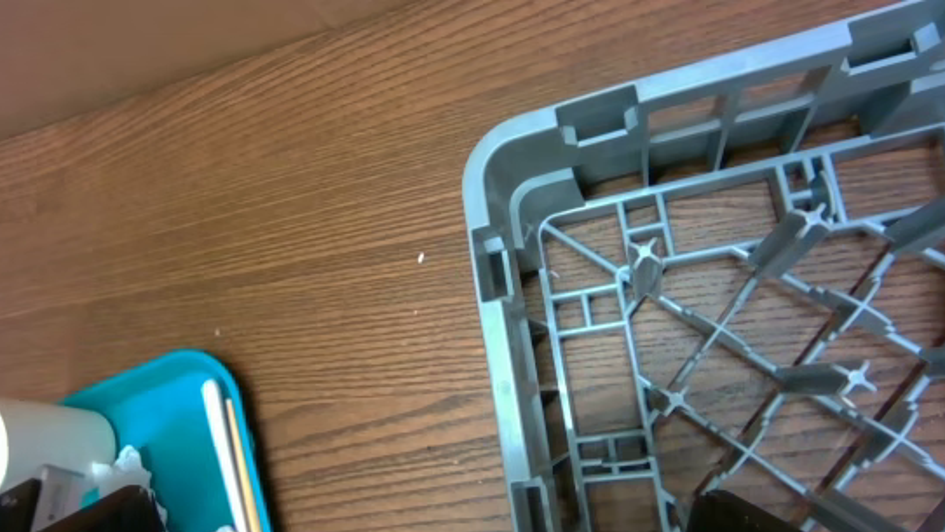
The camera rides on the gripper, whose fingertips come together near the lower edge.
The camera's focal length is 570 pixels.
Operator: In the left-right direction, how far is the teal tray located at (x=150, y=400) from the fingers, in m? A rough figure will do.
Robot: Looks like 0.19 m left.
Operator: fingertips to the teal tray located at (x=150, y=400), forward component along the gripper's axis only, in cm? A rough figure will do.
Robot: The teal tray located at (x=150, y=400) is 26 cm ahead.
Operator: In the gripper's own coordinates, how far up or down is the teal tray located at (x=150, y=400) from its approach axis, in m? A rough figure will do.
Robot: The gripper's vertical error to the teal tray located at (x=150, y=400), expressed in its own frame, is 0.15 m down.
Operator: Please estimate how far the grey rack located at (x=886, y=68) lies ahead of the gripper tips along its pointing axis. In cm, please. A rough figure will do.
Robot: Still 14 cm.
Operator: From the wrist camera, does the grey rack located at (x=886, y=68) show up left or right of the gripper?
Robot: It's right for the grey rack located at (x=886, y=68).
